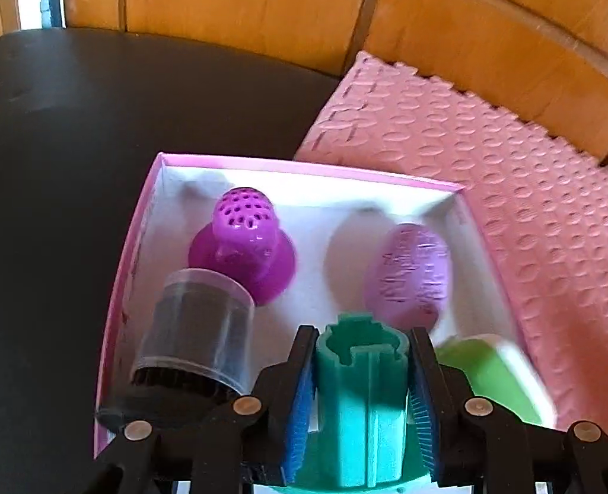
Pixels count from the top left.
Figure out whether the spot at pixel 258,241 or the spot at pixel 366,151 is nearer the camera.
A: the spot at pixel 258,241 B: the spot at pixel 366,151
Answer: A
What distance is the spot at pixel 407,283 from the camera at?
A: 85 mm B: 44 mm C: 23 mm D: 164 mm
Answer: D
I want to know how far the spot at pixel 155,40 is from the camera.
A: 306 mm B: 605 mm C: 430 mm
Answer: C
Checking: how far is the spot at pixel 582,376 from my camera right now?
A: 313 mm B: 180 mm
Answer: B
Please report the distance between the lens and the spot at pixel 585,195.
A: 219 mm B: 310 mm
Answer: B
